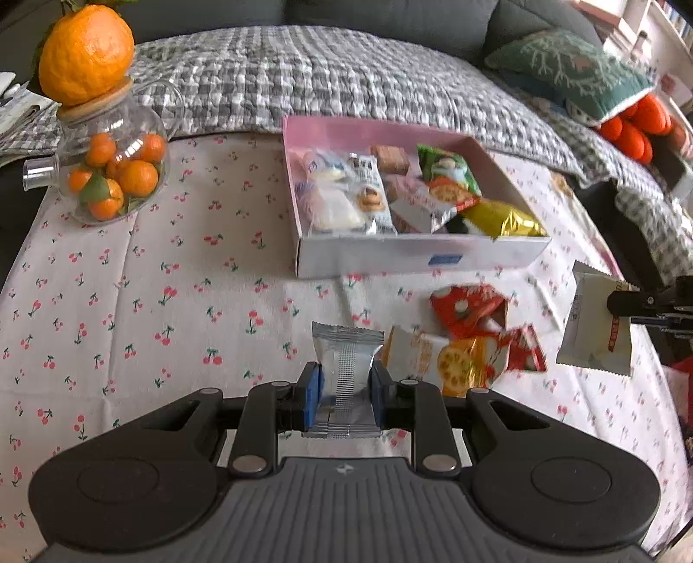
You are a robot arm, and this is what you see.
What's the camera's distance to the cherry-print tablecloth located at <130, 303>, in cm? About 21.6 cm.
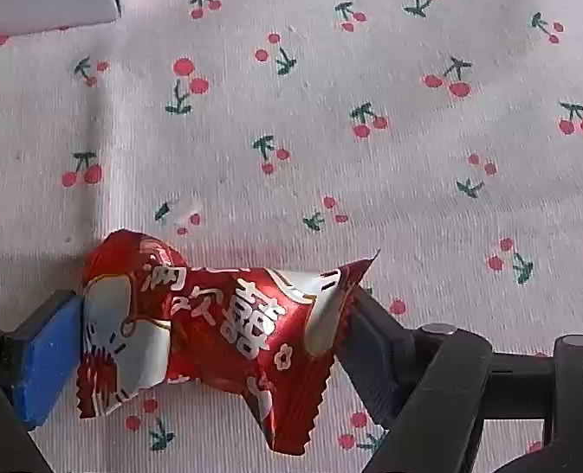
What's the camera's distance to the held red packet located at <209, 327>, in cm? About 12.3 cm.
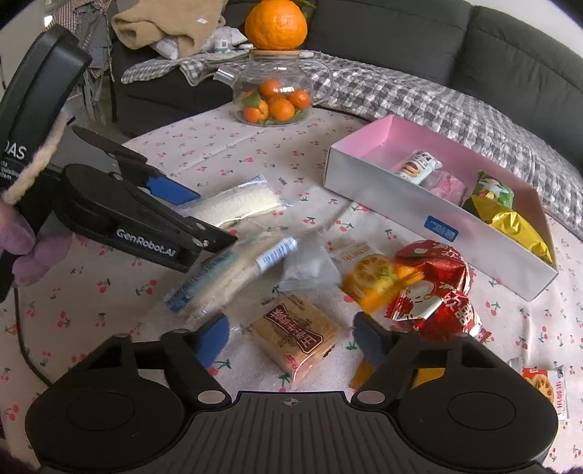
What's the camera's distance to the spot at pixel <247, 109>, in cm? About 37.8 cm.
